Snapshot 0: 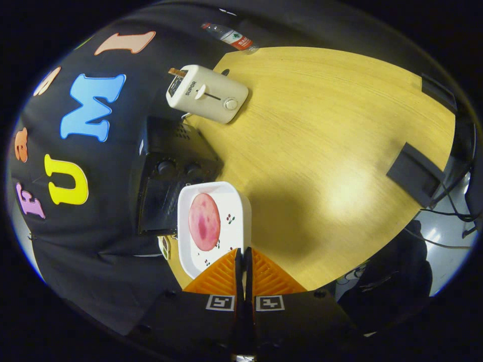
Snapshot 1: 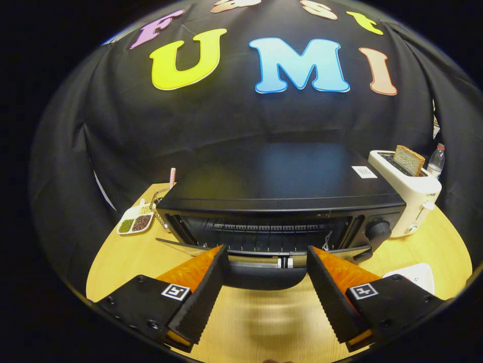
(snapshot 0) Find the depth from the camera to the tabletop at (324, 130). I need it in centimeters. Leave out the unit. 22.8
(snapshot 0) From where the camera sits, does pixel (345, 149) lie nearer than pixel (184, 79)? Yes.
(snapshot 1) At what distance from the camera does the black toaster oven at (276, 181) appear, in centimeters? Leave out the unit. 20.1
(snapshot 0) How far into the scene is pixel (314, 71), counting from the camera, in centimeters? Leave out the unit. 24.2
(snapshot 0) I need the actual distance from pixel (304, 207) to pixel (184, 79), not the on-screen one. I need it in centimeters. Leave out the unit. 38.4
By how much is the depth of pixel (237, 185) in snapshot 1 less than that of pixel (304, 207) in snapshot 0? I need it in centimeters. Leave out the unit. 3.7
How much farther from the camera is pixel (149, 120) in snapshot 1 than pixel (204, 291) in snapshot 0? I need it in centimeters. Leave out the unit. 42.9
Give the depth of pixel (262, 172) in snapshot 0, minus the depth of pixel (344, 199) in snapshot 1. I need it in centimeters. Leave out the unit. 17.7
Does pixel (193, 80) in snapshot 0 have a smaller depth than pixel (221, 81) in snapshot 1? Yes.
